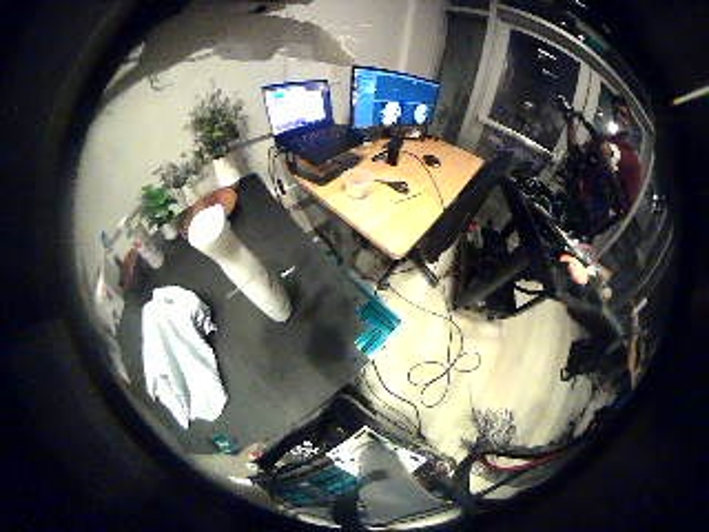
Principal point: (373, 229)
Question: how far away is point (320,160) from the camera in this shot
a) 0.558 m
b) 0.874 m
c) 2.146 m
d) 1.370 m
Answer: a) 0.558 m

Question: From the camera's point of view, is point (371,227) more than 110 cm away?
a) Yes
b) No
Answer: b) No

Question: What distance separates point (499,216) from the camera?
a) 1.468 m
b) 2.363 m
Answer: a) 1.468 m

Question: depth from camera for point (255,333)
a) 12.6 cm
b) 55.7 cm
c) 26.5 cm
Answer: c) 26.5 cm

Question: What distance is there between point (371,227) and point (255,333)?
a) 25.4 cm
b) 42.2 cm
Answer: b) 42.2 cm

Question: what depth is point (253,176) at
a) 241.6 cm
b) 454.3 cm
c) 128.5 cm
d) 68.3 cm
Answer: d) 68.3 cm

